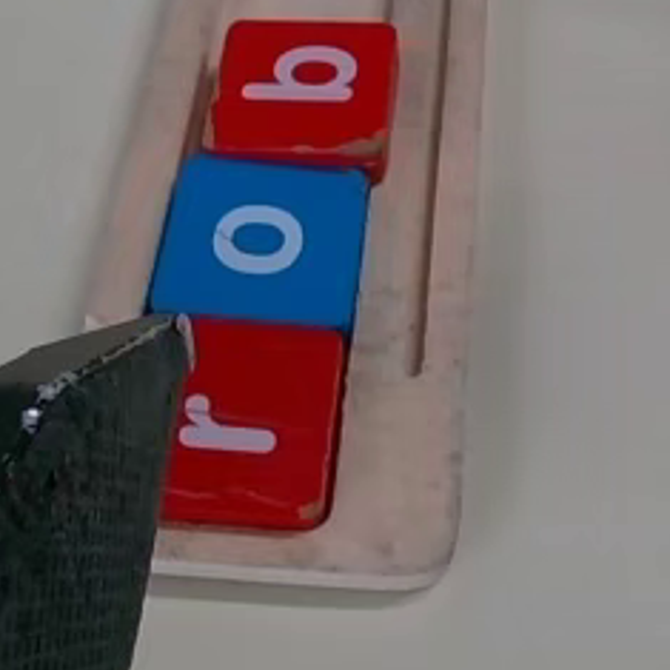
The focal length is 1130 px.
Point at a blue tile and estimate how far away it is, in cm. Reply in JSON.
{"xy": [266, 238], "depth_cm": 17.8}
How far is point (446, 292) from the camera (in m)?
0.18
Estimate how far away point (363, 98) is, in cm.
19.1
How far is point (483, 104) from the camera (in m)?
0.21
